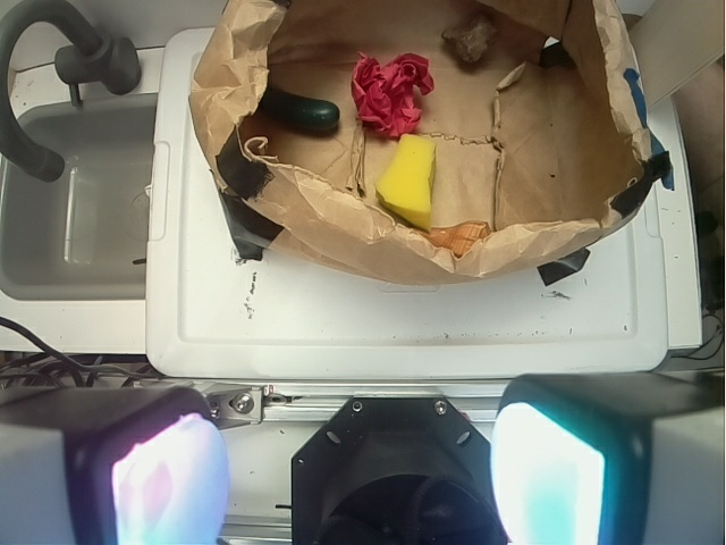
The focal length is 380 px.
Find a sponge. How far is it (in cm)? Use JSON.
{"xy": [411, 181], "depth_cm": 26.1}
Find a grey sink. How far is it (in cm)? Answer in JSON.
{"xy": [68, 217], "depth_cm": 31.4}
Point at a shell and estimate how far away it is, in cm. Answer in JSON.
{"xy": [458, 236], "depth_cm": 26.7}
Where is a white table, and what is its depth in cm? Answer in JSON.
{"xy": [396, 329], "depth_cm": 28.8}
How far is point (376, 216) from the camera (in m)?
0.168
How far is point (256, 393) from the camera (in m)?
0.284
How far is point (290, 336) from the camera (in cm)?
29.1
